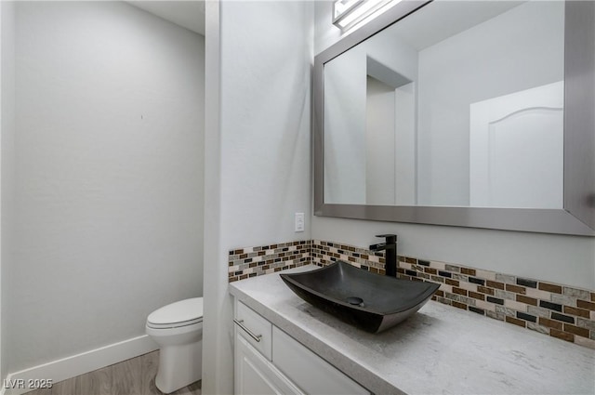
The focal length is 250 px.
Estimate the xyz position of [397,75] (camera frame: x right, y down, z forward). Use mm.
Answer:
(477, -582, 1199)

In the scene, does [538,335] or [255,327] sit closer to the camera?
[538,335]

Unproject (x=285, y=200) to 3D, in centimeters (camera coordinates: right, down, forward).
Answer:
(-7, 2, 147)

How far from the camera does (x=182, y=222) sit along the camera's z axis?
2.23m

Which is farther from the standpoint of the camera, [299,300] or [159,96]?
[159,96]

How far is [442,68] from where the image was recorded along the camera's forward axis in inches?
41.2

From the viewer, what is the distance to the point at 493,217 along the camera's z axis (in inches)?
34.8

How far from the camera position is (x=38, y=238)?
5.39 feet

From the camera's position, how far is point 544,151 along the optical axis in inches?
31.3

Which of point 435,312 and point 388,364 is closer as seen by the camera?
point 388,364

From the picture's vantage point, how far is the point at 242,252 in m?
1.28

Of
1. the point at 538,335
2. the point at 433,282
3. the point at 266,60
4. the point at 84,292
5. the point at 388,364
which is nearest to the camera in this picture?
the point at 388,364

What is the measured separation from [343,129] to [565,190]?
948 mm

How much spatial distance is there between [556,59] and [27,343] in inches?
118

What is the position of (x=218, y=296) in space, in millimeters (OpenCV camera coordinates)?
(-386, 479, 1220)

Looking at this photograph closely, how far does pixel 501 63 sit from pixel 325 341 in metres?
1.11

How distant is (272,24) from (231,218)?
1093 mm

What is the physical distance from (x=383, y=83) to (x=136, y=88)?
1895mm

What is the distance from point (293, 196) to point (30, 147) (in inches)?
68.2

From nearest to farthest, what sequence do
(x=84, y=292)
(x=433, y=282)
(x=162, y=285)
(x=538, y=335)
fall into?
(x=538, y=335)
(x=433, y=282)
(x=84, y=292)
(x=162, y=285)

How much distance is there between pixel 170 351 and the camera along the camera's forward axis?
63.0 inches

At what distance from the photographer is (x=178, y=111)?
7.23 feet

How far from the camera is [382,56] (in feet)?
4.10
